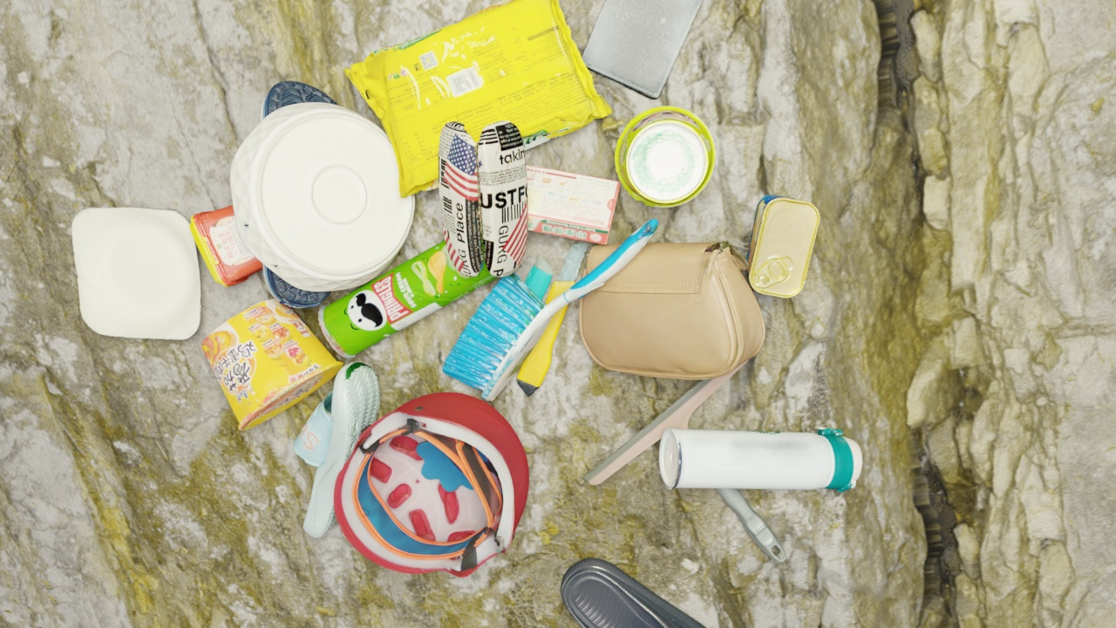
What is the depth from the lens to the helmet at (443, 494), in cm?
94.5
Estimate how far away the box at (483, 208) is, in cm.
83.1
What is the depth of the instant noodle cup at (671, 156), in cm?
83.5
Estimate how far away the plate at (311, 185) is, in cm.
86.7
